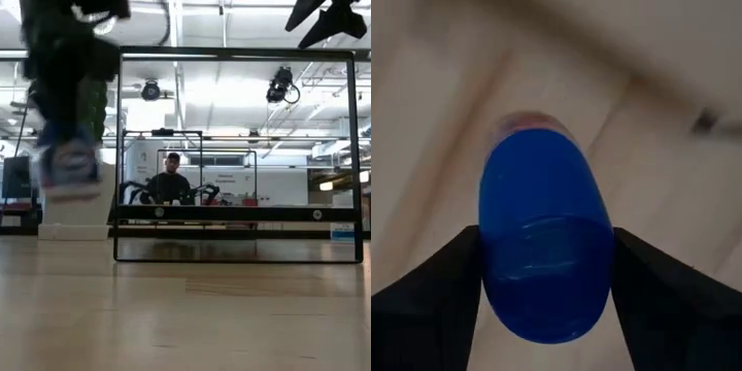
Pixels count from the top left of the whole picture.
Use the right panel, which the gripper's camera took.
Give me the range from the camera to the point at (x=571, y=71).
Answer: Measured from the camera, the point at (x=571, y=71) is 22.1 cm away.
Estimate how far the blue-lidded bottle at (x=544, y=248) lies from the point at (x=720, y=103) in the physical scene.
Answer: The 3D distance between the point at (x=720, y=103) and the blue-lidded bottle at (x=544, y=248) comes to 16.3 cm.
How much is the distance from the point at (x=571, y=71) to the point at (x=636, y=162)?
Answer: The distance from the point at (x=571, y=71) to the point at (x=636, y=162) is 7.7 cm.
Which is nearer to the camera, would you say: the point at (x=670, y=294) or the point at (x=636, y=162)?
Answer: Checking the point at (x=670, y=294) against the point at (x=636, y=162), the one with less depth is the point at (x=670, y=294).
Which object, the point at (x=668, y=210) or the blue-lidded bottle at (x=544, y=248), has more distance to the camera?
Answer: As for the point at (x=668, y=210) and the blue-lidded bottle at (x=544, y=248), the farther away is the point at (x=668, y=210).
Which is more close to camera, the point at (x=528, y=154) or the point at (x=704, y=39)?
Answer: Depth-wise, of the point at (x=528, y=154) and the point at (x=704, y=39), the nearer is the point at (x=528, y=154).
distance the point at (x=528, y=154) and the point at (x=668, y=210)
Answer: The distance from the point at (x=528, y=154) to the point at (x=668, y=210) is 17.6 cm.
